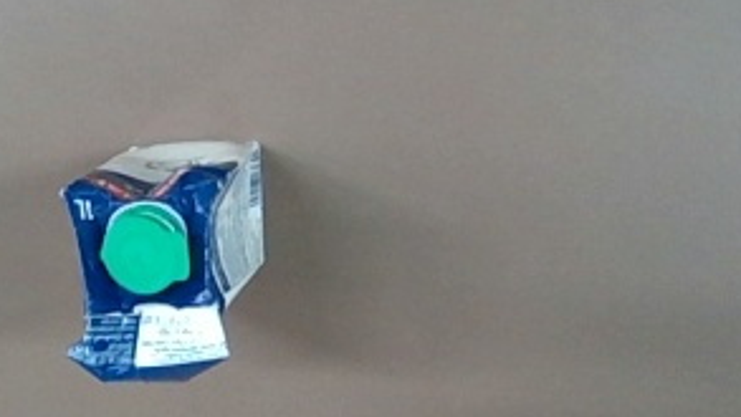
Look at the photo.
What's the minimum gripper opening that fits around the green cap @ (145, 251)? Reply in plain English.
Probably around 3.3 centimetres.

